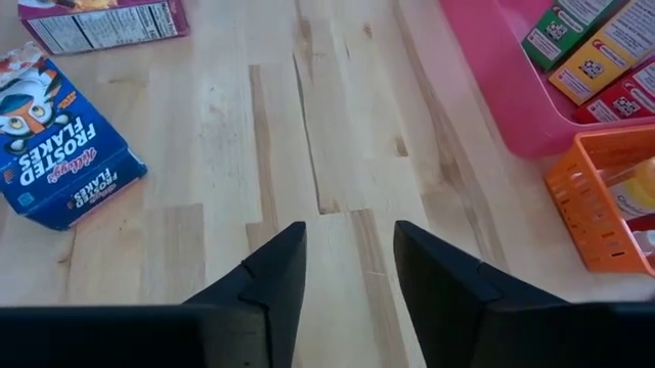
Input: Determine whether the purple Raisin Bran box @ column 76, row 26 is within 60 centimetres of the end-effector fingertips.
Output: yes
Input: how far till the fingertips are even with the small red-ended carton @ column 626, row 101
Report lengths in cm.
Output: Something like 20.4 centimetres.
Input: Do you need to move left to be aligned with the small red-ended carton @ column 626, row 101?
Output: no
